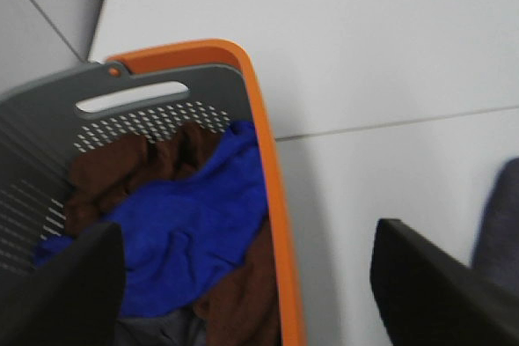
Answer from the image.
Operator: How far is it from the fingertips to the blue cloth @ [190, 229]? A rough figure will do. Write numbers in words.
Robot: Thirty-three centimetres
Operator: From the fingertips, how would one move along the gripper's axes to arrive at the dark towel @ [239, 308]? A rough figure will do. Write numbers in words.
Robot: Left: zero centimetres, down: nineteen centimetres and forward: nineteen centimetres
Operator: need to line the fingers up with the grey basket @ [25, 139], which way, left or right?
Robot: Left
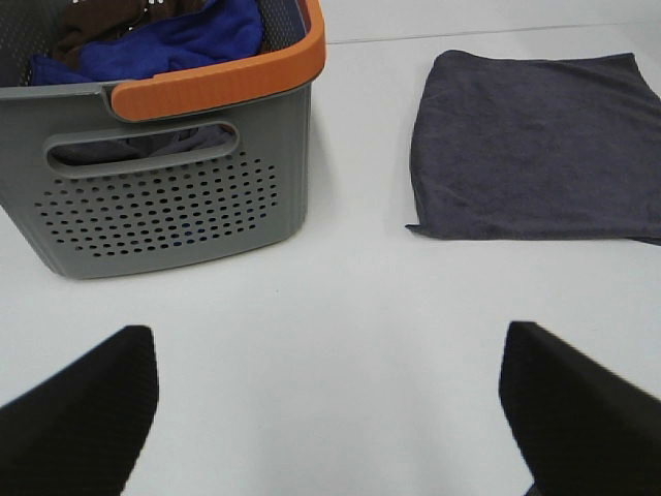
Operator: How far is it from the fingertips to the grey basket @ [170, 211]? A rough figure will do. Write numbers in words.
Robot: Thirty centimetres
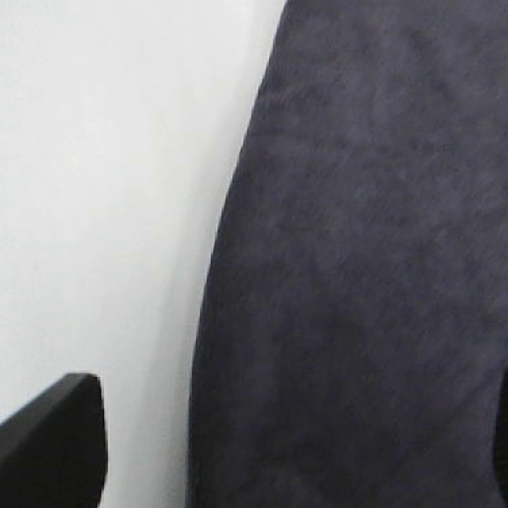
Operator: How far is it from the fingertips to the dark navy-grey towel @ [484, 184]? A rough figure will do. Write numbers in words.
Robot: Twenty centimetres
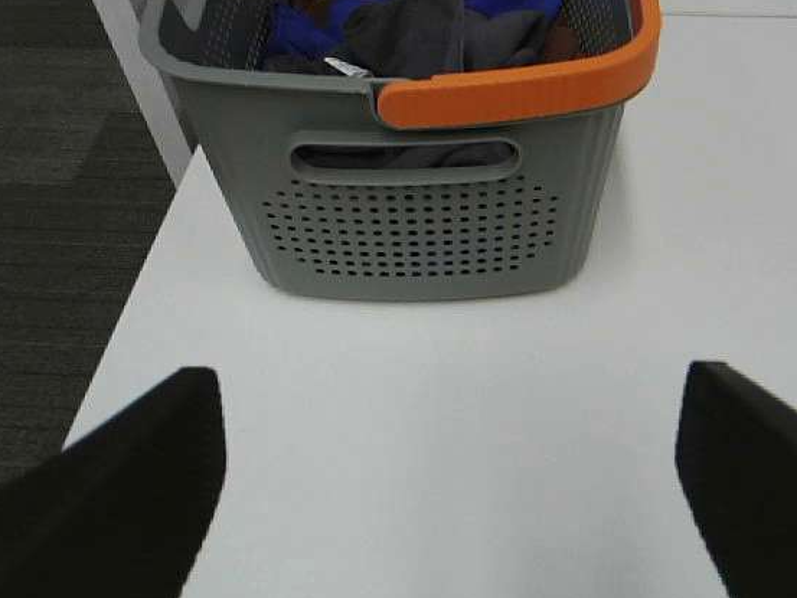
Operator: How far is it from the fingertips to the grey basket @ [502, 229]? A rough figure will do. Write numbers in words.
Robot: Thirty centimetres
